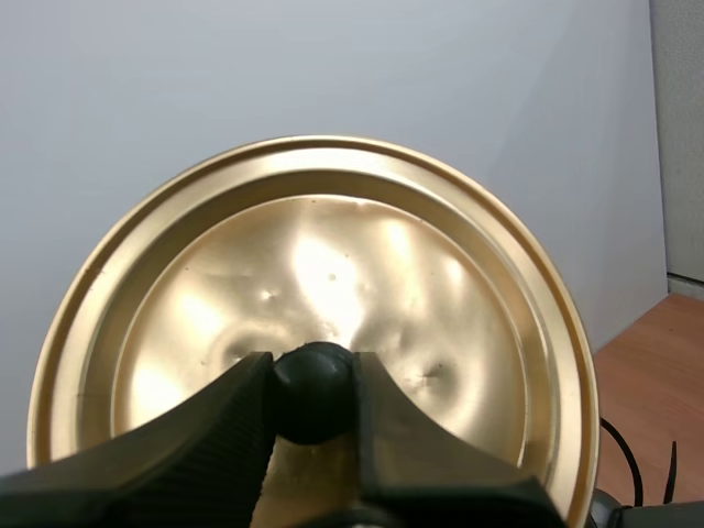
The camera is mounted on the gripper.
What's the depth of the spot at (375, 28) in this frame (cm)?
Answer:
41.9 centimetres.
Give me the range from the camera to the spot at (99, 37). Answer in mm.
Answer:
322 millimetres.
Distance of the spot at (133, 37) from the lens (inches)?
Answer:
13.1 inches.
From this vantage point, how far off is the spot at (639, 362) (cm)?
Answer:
68.5 centimetres.
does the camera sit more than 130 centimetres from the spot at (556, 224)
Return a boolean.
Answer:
False
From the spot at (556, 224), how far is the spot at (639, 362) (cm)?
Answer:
28.6 centimetres.
